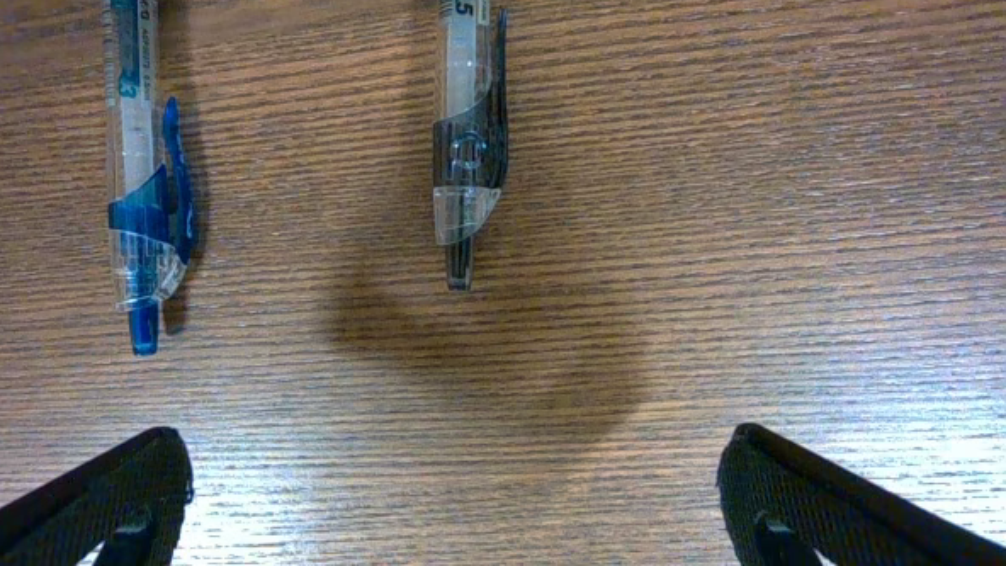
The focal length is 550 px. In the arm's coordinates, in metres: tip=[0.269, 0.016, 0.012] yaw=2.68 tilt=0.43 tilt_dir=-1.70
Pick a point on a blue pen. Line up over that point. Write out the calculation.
Blue pen: at (153, 235)
Spot straight below the gripper: (476, 414)
Offset right in the image ~ -0.068 m
Offset up in the image ~ 0.038 m
Image right, in the arm's axes = (cos(yaw), sin(yaw)) = (cos(2.68), sin(2.68)) = (-0.895, 0.445)
Image up, in the arm's axes = (-sin(yaw), cos(yaw)) = (-0.445, -0.895)
Move = offset right * image right + offset up * image up = -0.068 * (-0.895, 0.445) + 0.038 * (-0.445, -0.895) = (0.044, -0.064) m
Target = tip + move = (0.269, 0.016) + (0.044, -0.064) = (0.313, -0.048) m
Distance to move = sqrt(0.044**2 + (-0.064)**2) = 0.078 m
Lined up already (within 0.02 m)? 0.078 >= 0.02, so no
